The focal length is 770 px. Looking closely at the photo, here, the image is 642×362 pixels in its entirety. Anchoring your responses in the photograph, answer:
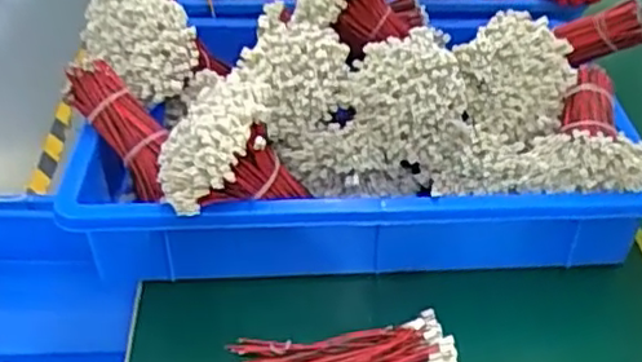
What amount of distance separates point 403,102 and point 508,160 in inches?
3.73

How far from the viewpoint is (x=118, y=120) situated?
57.3cm

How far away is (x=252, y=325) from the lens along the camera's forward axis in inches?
21.46

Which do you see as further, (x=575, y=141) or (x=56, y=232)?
(x=56, y=232)

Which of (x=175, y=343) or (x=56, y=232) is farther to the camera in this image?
(x=56, y=232)

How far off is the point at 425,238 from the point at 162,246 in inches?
7.31

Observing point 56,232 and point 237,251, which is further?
point 56,232

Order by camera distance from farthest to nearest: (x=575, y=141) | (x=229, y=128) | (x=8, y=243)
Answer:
1. (x=8, y=243)
2. (x=575, y=141)
3. (x=229, y=128)

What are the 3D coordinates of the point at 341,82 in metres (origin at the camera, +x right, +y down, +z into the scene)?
(0.016, -0.075, 0.591)

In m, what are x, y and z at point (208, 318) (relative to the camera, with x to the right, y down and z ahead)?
(-0.078, 0.097, 0.547)

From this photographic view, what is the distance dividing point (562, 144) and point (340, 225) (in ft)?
0.573

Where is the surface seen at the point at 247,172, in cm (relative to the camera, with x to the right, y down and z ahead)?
(-4.8, -0.5, 52.4)

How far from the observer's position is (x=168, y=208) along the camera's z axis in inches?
20.03

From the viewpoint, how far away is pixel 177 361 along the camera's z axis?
0.514 metres

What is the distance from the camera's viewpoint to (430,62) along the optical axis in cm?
57.3

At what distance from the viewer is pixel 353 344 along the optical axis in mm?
500

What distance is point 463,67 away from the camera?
59.8cm

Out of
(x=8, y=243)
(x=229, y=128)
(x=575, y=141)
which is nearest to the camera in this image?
(x=229, y=128)

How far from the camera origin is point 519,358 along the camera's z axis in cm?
54.7

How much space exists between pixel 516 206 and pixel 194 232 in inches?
8.86

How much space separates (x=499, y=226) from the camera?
21.68 inches

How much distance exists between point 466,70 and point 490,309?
0.614 ft

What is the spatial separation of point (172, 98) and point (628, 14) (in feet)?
1.311
